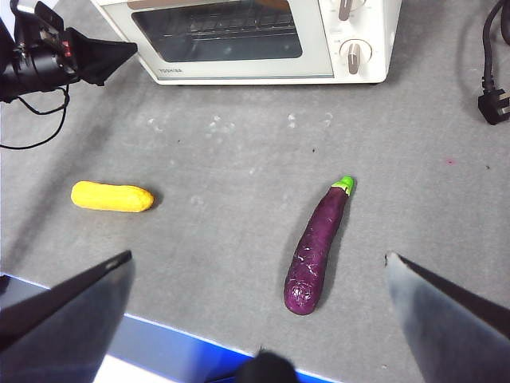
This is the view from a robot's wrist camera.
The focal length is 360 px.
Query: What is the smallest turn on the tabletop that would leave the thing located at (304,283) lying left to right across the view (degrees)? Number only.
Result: 69
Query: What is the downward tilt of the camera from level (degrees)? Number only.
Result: 56
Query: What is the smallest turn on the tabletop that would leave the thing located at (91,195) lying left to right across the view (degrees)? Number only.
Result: 14
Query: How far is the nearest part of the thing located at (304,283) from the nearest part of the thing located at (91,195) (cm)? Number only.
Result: 22.3
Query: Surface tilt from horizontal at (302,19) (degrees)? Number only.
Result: 86
